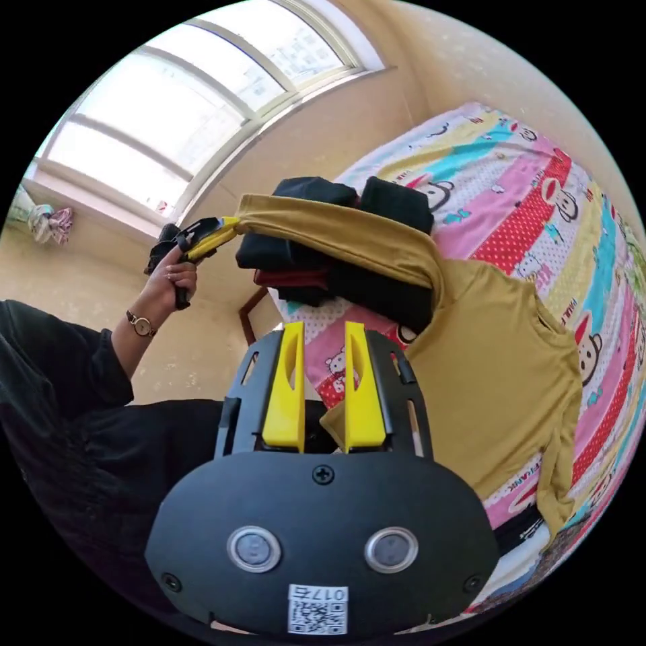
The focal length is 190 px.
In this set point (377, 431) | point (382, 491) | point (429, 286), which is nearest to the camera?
point (382, 491)

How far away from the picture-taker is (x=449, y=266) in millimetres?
265

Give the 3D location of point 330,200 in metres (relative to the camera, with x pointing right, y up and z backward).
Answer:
(0.010, 0.210, -0.269)

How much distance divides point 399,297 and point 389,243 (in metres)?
0.084

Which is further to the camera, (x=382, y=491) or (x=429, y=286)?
(x=429, y=286)

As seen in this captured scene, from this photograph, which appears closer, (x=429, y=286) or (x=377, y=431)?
(x=377, y=431)

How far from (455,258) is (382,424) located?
0.316 metres

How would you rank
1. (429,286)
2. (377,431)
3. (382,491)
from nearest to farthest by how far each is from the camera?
(382,491), (377,431), (429,286)

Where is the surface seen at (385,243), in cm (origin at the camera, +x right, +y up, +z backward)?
(9.2, 12.7, -25.7)

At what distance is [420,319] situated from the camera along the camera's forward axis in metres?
0.268

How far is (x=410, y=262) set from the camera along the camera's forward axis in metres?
0.253

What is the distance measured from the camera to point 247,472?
0.044 m

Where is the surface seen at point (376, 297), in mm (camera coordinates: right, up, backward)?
(82, 48, -289)

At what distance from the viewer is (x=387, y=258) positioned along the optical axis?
0.856ft

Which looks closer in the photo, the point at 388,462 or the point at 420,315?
the point at 388,462

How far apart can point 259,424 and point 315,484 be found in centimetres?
3.2

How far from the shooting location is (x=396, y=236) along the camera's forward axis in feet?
0.822

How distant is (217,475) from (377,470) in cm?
4.8

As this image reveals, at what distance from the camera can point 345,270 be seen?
0.300 m

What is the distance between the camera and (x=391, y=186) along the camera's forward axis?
0.275 m

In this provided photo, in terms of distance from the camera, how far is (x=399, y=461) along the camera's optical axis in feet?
0.151

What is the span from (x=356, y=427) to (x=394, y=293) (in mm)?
250
